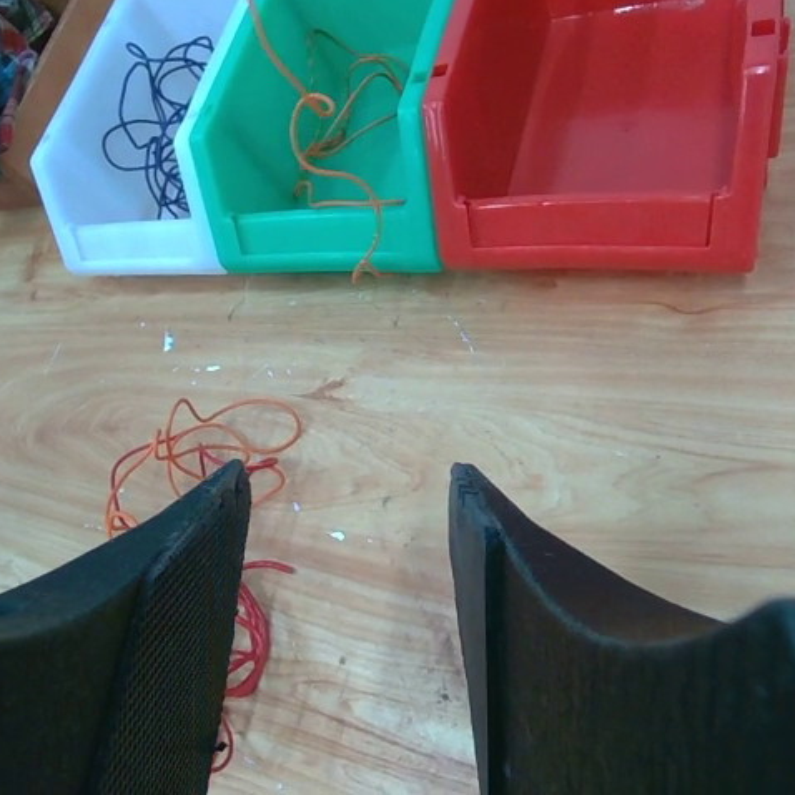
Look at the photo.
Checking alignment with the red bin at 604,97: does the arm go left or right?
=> Should be right.
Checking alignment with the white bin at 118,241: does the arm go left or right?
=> Should be left.
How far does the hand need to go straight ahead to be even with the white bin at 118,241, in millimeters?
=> 236 millimeters along the approach axis.
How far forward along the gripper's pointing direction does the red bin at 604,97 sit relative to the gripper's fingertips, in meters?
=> Looks like 0.245 meters.
